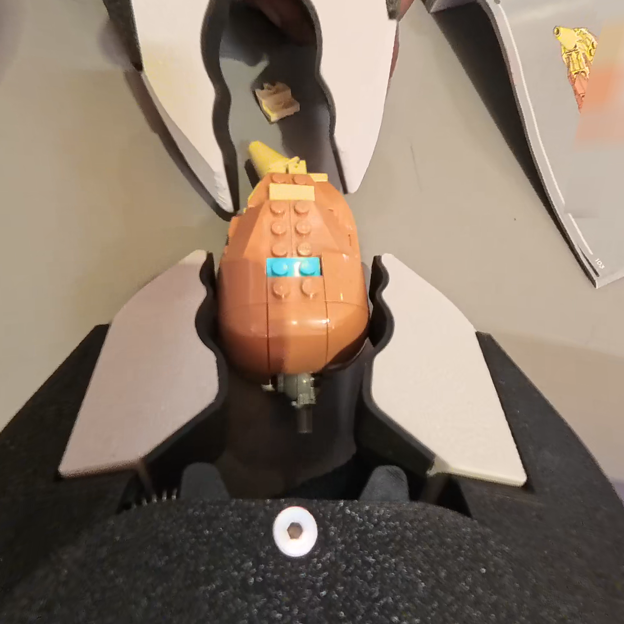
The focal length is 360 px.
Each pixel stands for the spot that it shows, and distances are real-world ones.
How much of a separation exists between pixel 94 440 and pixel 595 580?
0.260ft

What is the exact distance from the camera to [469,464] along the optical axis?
6.7 centimetres

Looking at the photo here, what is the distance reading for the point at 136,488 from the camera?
6.3cm

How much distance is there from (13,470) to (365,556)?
57mm

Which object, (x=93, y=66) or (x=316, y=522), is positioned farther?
(x=93, y=66)

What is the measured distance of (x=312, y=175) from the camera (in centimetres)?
12.8

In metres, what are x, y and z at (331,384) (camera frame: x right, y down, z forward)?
(0.008, 0.028, 0.152)

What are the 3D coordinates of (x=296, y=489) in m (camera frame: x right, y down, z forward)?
(-0.006, 0.065, 0.142)

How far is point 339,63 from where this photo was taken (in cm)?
11.1

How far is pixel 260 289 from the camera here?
4.02 inches

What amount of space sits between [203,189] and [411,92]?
124 millimetres

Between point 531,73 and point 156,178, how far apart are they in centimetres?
19.0

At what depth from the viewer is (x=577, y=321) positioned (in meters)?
0.176

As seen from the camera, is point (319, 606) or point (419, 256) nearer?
point (319, 606)

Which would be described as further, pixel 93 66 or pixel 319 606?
pixel 93 66

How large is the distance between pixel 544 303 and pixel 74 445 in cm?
18.9

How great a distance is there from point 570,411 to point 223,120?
0.188m

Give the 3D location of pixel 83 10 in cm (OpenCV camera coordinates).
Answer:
(-11.5, -15.2, 16.3)

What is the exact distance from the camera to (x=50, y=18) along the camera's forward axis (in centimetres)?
15.9

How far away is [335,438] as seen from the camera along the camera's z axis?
14.8 centimetres

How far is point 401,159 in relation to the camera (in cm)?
17.8
